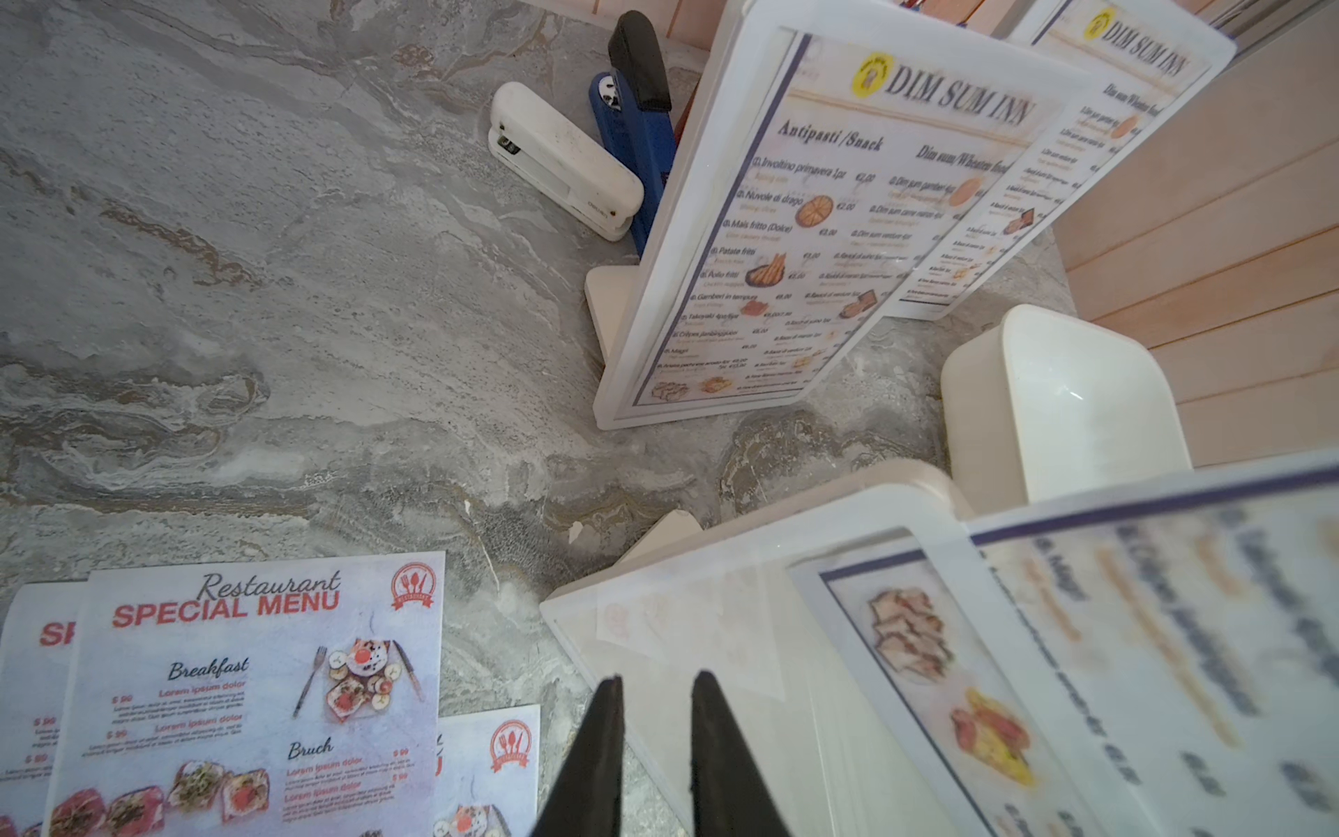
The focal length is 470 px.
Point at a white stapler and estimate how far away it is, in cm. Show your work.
Location: (541, 146)
Endpoints: (539, 189), (584, 133)
Span in the image = √((584 − 539)² + (189 − 133)²) = 72 px
Real span ≈ 4.4 cm
Distance from the camera = focal length × real span ÷ span in the image = 470 × 4.4 ÷ 72 = 28.7 cm
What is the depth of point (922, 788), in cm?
11.6
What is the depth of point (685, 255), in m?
0.19
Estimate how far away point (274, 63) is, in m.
0.27
